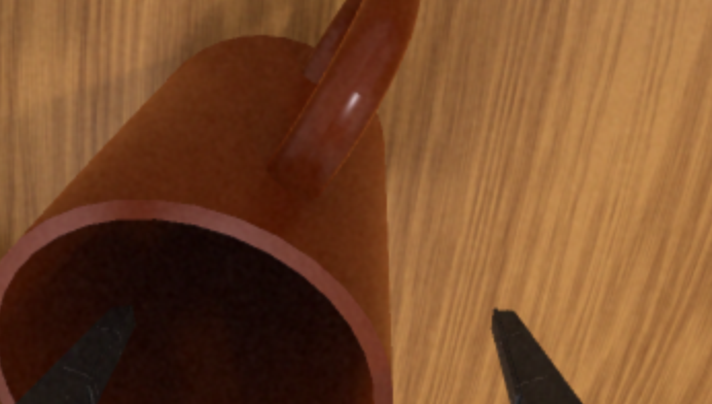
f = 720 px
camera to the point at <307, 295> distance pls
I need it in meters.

Its depth is about 0.193 meters.

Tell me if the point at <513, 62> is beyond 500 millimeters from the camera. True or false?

False.

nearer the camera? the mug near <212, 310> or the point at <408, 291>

The closer one is the mug near <212, 310>.

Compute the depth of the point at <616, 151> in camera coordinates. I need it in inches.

8.1 inches from the camera.

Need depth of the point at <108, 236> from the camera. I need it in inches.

The depth is 6.6 inches.

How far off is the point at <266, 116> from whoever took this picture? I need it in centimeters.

The depth is 13.6 centimeters.

